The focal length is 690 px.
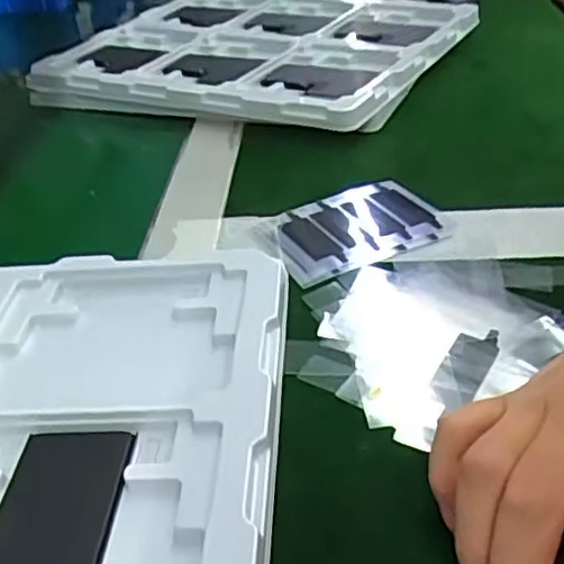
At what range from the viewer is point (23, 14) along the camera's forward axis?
838 millimetres

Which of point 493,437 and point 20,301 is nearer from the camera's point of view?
point 493,437

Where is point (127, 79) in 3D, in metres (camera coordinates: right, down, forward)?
(-0.123, -0.162, 0.554)

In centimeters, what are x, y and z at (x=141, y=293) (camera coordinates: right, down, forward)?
(-7.1, 0.6, 34.8)

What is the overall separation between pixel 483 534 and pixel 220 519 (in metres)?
0.084

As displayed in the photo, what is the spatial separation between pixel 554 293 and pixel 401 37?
32.9 cm

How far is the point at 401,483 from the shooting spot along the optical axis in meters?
0.258

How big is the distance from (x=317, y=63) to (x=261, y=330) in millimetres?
334

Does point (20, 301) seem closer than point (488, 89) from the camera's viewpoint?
Yes

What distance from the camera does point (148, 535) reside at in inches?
9.02

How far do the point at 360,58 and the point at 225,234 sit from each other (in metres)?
0.254

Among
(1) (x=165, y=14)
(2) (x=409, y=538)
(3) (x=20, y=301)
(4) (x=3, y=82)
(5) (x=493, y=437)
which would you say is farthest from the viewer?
(4) (x=3, y=82)

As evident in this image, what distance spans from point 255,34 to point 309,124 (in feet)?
0.669

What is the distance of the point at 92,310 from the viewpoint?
343mm

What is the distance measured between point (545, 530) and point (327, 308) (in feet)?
0.542

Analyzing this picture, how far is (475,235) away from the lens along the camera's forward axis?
0.380m

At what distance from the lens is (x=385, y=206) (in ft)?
1.359

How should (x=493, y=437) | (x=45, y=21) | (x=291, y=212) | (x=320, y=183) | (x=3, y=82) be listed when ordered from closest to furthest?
(x=493, y=437) < (x=291, y=212) < (x=320, y=183) < (x=45, y=21) < (x=3, y=82)

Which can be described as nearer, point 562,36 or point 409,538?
point 409,538

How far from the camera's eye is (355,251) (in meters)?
0.375

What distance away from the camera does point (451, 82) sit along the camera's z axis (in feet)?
1.771

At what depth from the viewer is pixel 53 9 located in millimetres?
844

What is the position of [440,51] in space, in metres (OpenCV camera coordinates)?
(0.134, -0.195, 0.592)
